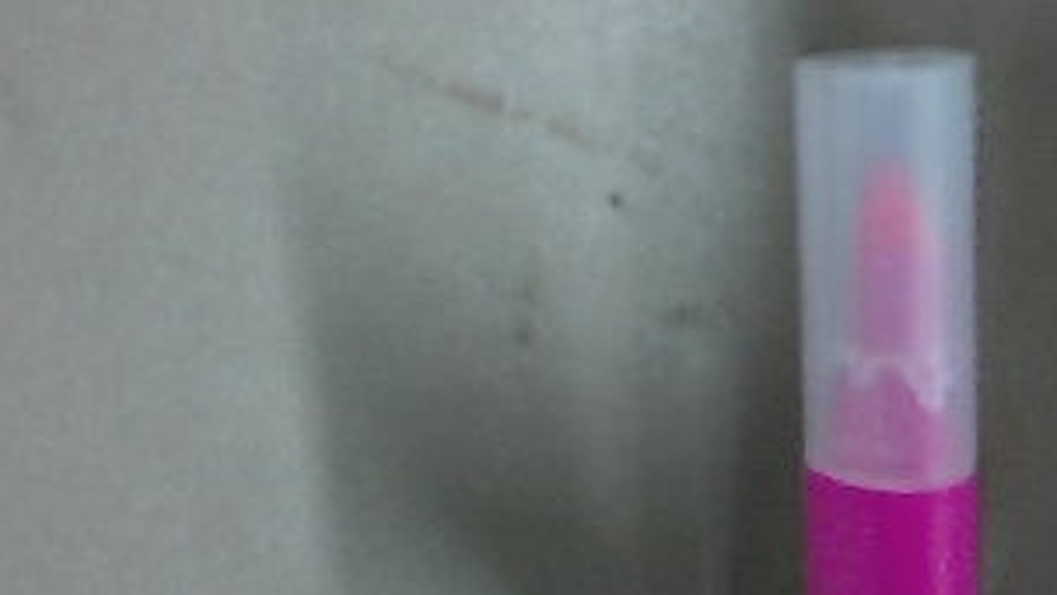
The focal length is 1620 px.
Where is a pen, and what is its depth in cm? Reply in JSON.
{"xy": [887, 344], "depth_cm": 13.4}
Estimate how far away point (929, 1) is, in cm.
14.1
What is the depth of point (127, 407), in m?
0.152
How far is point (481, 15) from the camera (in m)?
0.143
